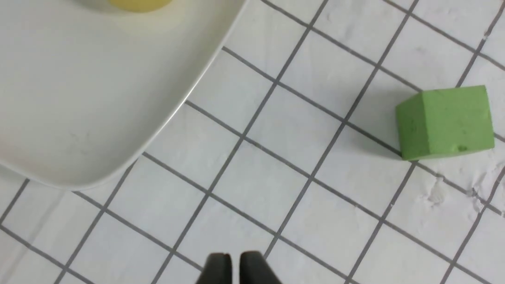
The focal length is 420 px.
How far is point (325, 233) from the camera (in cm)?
25.2
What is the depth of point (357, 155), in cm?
25.7
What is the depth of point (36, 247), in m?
0.253
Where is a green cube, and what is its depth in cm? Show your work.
Pixel: (444, 122)
Opposite edges: (439, 89), (449, 157)
Size in pixels = sqrt((449 - 439)**2 + (157 - 89)**2) = 69 px
Real size ~ 3.6 cm
Distance = focal length * real size / size in pixels = 420 * 3.6 / 69 = 21.9 cm
